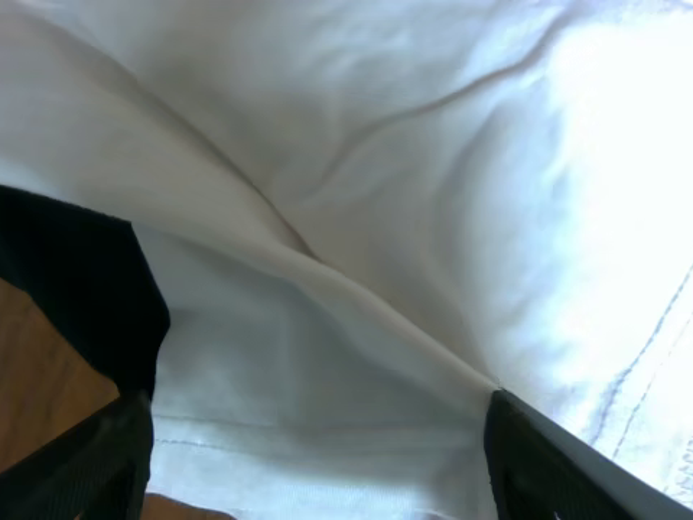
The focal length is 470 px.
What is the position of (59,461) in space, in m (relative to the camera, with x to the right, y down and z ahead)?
(-0.040, 0.028, 0.063)

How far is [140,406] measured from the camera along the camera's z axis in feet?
0.287

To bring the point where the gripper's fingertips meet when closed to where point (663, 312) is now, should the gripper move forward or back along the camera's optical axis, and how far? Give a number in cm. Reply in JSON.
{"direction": "forward", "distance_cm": 3.1}

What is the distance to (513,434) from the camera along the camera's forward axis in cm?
8.5

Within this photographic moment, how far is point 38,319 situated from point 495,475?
15.3 cm

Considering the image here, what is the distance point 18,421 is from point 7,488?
12.9cm

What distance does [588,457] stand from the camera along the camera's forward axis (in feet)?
0.230

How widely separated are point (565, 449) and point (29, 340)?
168 millimetres

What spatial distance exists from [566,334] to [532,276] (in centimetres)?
1.7

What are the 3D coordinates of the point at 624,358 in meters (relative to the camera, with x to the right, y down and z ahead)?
(0.071, 0.025, 0.124)

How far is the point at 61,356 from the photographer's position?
6.15 inches

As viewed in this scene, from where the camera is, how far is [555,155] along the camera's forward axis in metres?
0.124

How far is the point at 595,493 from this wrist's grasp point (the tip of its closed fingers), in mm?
50

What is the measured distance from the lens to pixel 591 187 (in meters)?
0.125

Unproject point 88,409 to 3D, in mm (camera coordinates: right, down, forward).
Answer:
(-88, 51, 155)

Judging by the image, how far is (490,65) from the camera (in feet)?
0.409

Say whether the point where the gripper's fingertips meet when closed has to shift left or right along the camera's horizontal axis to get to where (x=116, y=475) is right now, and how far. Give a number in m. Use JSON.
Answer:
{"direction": "left", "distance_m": 0.033}

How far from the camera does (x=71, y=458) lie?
0.064 meters

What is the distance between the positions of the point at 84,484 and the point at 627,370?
0.124 metres

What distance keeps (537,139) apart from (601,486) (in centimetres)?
8.8

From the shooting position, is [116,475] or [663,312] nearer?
[116,475]

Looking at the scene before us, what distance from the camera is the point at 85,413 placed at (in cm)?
15.5

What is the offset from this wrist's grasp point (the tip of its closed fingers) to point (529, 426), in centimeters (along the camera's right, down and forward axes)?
(3.7, -0.6, -1.5)
